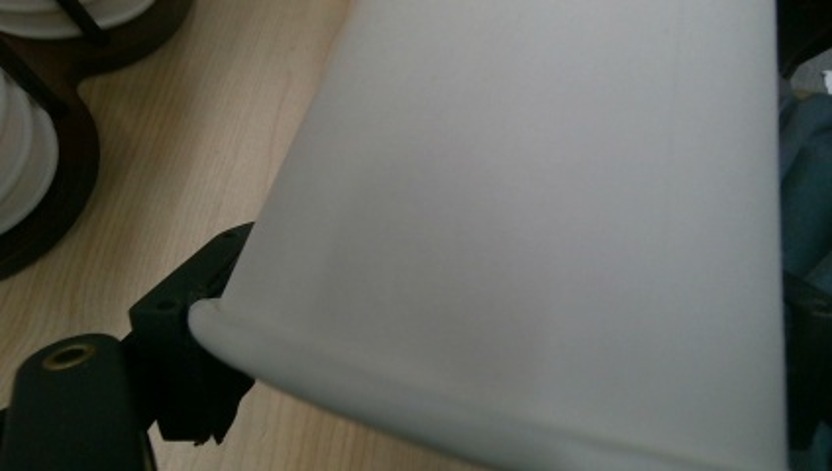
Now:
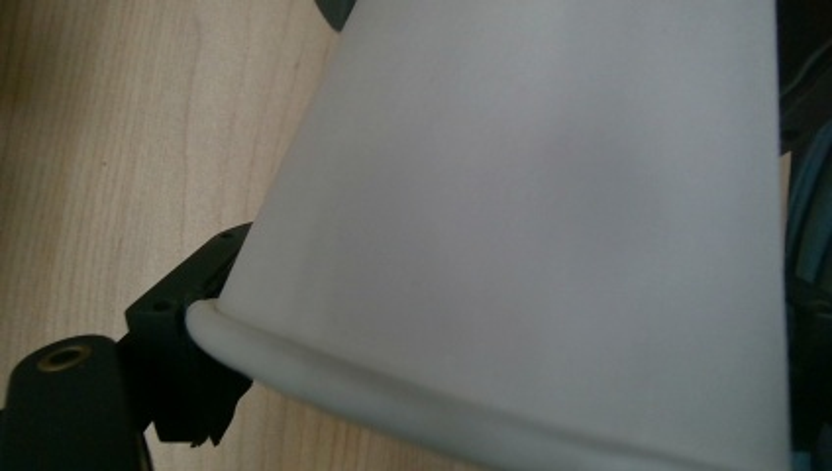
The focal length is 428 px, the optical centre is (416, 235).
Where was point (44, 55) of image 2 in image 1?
[191, 84]
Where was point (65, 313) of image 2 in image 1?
[176, 248]
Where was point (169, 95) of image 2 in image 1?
[265, 112]
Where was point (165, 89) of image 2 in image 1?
[263, 109]
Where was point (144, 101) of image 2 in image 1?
[248, 115]
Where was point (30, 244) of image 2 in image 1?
[161, 199]
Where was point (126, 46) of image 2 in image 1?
[242, 81]
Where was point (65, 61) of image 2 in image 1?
[203, 88]
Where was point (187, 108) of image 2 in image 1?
[276, 122]
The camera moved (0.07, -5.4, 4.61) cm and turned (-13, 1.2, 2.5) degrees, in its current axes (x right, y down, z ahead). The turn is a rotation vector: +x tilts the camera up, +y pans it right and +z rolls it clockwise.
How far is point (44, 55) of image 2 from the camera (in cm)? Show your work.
Same point in image 1: (191, 84)
Lens distortion: small
With the camera's turn undone = (191, 84) rotated by (13, -1.2, -2.5) degrees = (143, -28)
Shift in x = 143 - 44 = 99 px
Pixels from centre = 143 - 416 = -273 px
Depth = (focal length × move right - pixels from centre × move ahead) / shift = (428 × 0.07 - (-273) × 4.61) / 99 = (29.96 - (-1258.53)) / 99 = 1288.49 / 99 = 13.0 cm
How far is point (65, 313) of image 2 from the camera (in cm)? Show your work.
Same point in image 1: (176, 248)
Lens distortion: small
With the camera's turn undone = (176, 248) rotated by (13, -1.2, -2.5) degrees = (159, 160)
Shift in y = 160 - 313 = -153 px
Pixels from centre = 160 - 235 = -75 px
Depth = (focal length × move down - pixels from centre × move ahead) / shift = (428 × (-5.4) - (-75) × 4.61) / (-153) = (-2311.2 - (-345.75)) / (-153) = -1965.45 / (-153) = 12.8 cm
